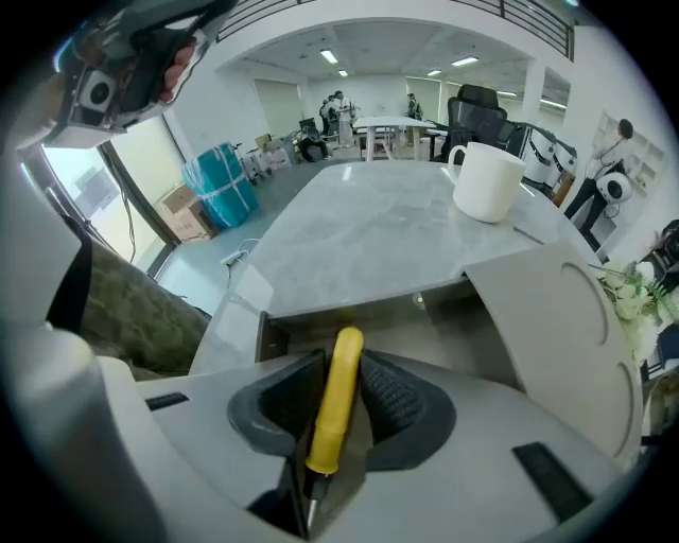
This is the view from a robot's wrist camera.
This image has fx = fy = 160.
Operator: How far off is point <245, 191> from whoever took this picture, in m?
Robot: It's roughly 1.637 metres from the lens.
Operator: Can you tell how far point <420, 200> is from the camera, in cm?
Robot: Looks like 22.5 centimetres.
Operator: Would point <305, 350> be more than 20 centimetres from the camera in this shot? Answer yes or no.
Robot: no
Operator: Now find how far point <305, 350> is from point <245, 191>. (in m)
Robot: They're about 2.152 metres apart.
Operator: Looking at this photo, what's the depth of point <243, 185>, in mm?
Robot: That's 1590 millimetres.
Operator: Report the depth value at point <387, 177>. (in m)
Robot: 0.294 metres or so.
